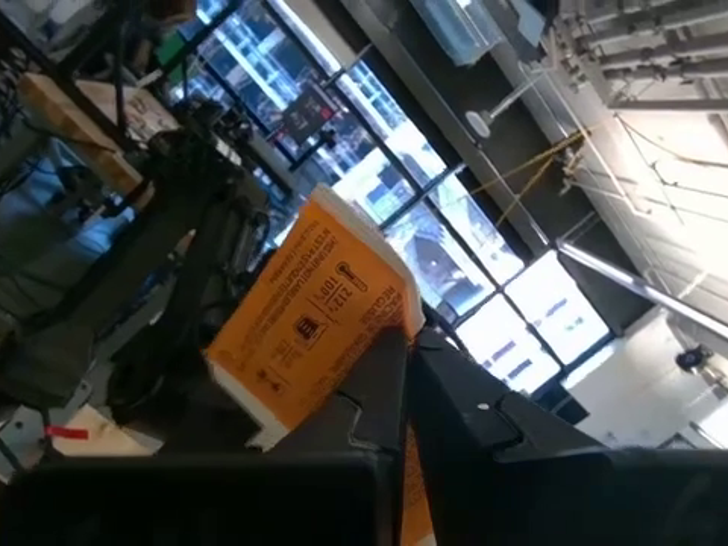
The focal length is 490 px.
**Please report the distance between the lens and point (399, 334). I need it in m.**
0.10 metres

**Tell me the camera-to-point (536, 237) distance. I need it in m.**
4.45 metres

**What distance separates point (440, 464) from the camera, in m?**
0.08 metres

